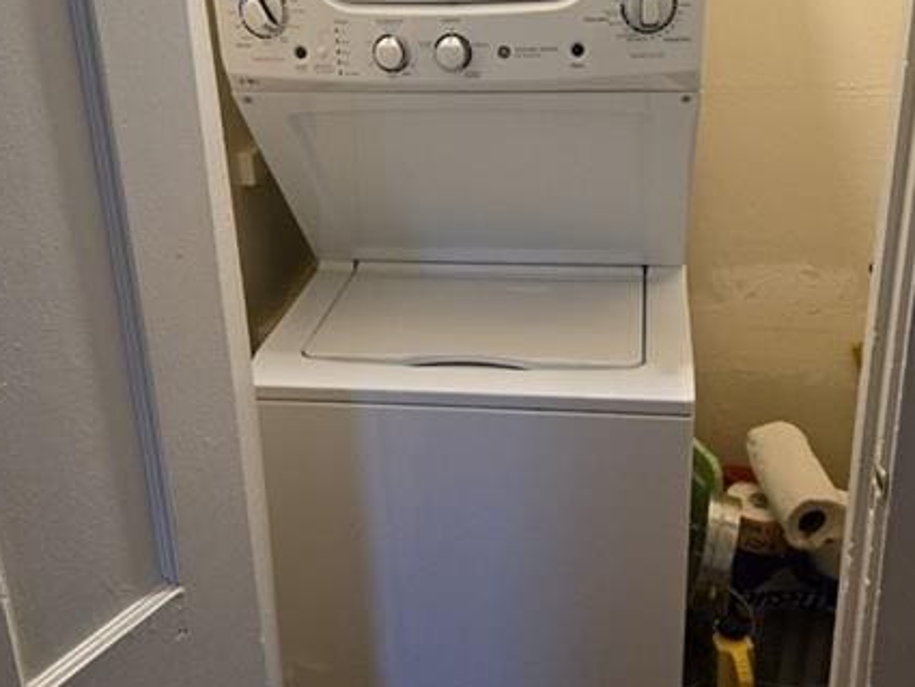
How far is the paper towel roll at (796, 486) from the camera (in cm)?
168.5
